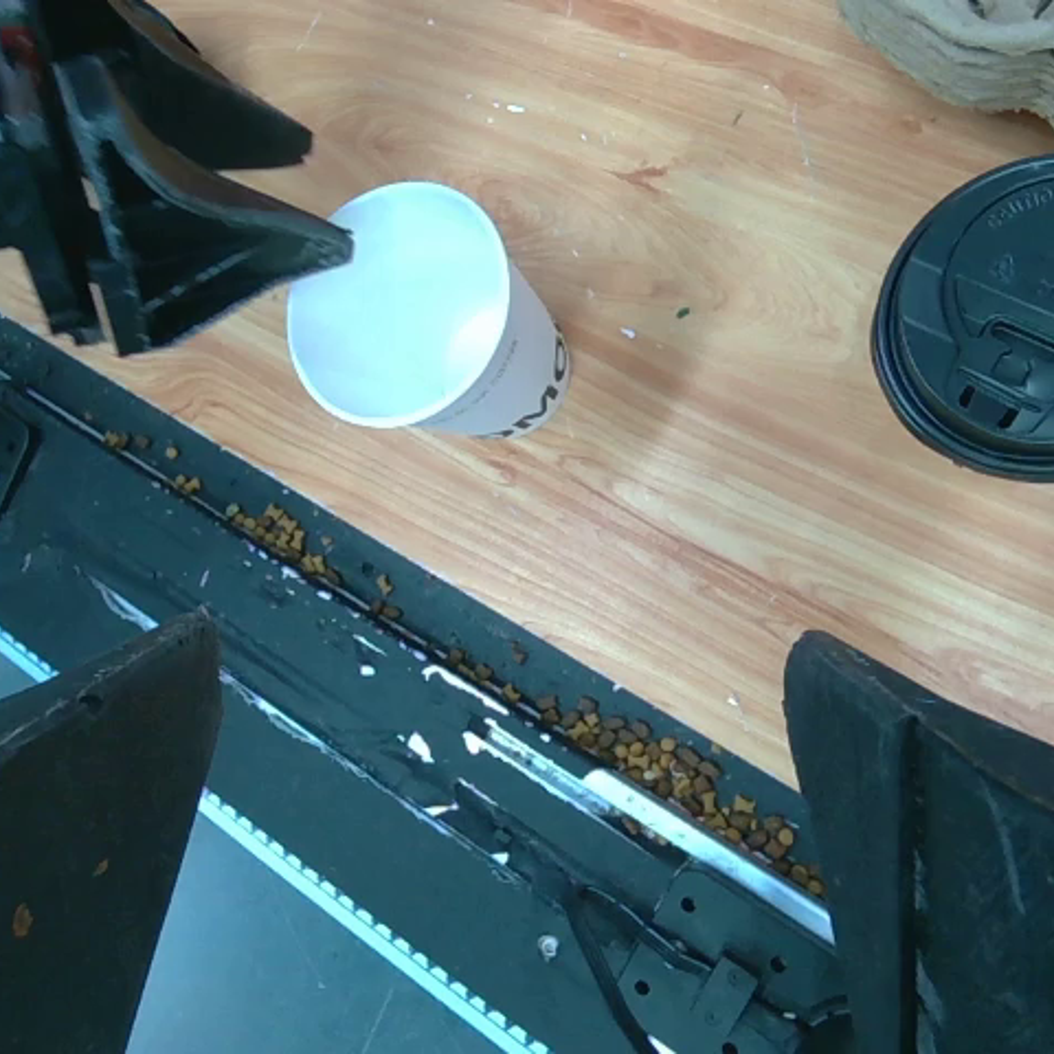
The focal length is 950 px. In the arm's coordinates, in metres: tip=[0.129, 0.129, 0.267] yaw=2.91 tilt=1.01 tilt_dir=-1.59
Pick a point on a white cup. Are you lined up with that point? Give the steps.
White cup: at (427, 345)
Spot straight below the gripper: (727, 620)
Error right in the image: about -0.093 m
Error up in the image: about 0.100 m
Image right, in the arm's axes = (cos(yaw), sin(yaw)) = (cos(2.91), sin(2.91)) = (-0.973, 0.230)
Image up, in the arm's axes = (-sin(yaw), cos(yaw)) = (-0.230, -0.973)
Move = error right * image right + error up * image up = -0.093 * (-0.973, 0.230) + 0.100 * (-0.230, -0.973) = (0.067, -0.119) m
Goal = tip + move = (0.129, 0.129) + (0.067, -0.119) = (0.196, 0.010) m
Distance to move = sqrt(0.067^2 + (-0.119)^2) = 0.137 m
Lined up (within 0.02 m)? 0.137 >= 0.02, so no
